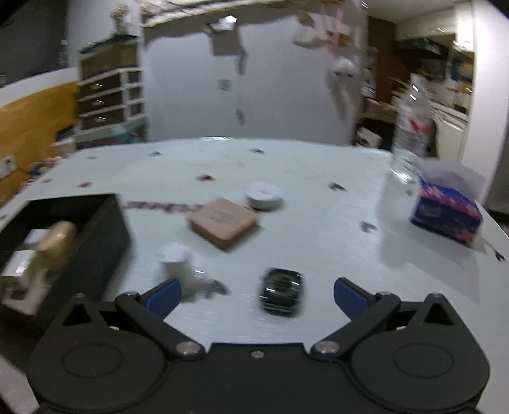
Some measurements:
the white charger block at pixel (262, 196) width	4.8 centimetres
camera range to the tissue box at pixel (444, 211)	25.7 centimetres
